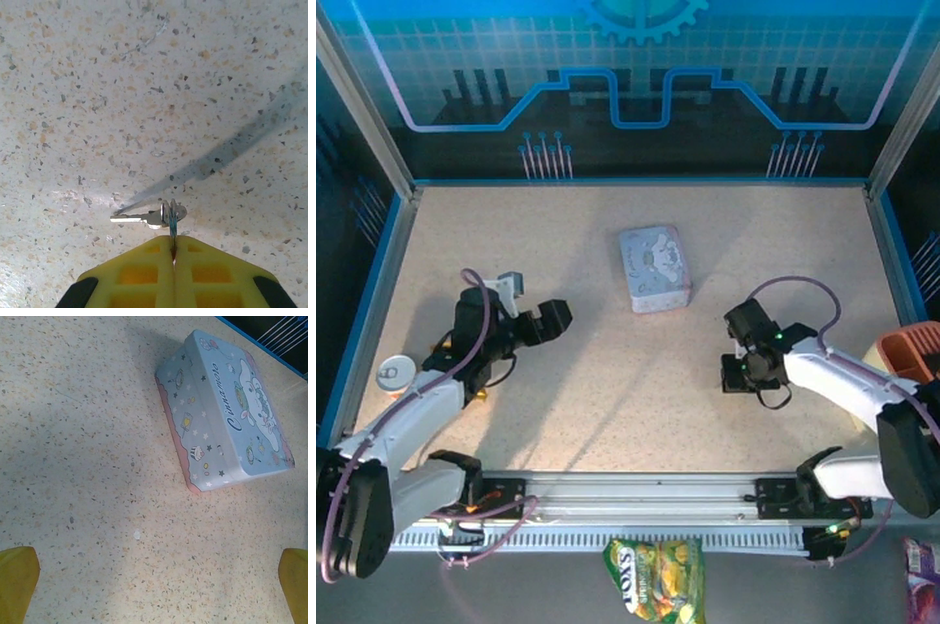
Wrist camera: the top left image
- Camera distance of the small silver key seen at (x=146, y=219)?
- 11.4 cm
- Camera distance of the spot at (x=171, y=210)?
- 10.2 cm
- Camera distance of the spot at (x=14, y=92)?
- 11.7 cm
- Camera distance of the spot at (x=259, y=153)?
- 9.9 cm
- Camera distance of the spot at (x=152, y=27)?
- 9.7 cm
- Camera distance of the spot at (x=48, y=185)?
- 12.4 cm
